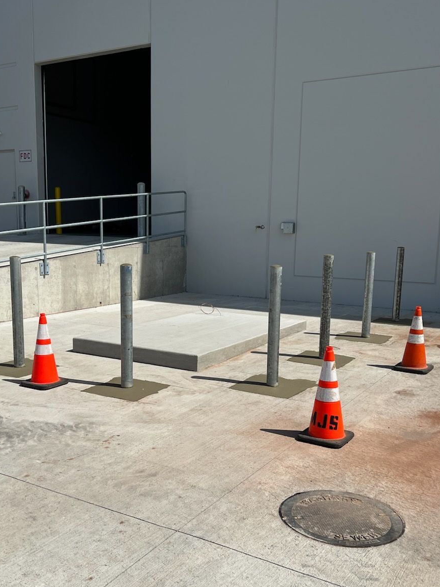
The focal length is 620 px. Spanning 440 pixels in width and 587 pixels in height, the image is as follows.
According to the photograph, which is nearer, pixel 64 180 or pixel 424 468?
pixel 424 468

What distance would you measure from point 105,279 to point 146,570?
9.42 m

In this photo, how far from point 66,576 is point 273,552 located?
100 cm

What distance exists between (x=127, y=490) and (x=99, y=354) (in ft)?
12.9

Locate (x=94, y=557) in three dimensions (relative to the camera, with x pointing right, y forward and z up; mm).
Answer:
(-613, 2954, -1287)

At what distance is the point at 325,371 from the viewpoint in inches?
183

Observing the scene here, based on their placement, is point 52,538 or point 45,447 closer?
point 52,538

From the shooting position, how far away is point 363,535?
3229 millimetres

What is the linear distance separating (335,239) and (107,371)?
713 centimetres

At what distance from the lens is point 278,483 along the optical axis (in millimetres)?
3879

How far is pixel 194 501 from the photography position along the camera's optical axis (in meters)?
3.58

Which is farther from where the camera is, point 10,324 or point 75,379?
point 10,324

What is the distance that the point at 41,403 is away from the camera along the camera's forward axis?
546 centimetres

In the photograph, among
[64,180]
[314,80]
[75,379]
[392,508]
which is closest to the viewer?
[392,508]

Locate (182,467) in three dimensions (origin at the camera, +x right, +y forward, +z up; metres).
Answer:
(-0.25, 4.07, -1.16)

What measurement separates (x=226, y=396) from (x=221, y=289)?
835cm

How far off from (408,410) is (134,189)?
21.6 meters

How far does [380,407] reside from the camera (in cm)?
558

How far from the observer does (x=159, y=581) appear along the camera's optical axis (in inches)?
109

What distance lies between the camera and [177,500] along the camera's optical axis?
359 centimetres

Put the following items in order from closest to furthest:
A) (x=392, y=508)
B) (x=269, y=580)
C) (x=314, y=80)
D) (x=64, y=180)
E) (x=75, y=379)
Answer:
(x=269, y=580), (x=392, y=508), (x=75, y=379), (x=314, y=80), (x=64, y=180)

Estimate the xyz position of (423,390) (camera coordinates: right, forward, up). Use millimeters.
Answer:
(2015, 6200, -961)

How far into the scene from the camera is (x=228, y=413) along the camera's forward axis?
526 cm
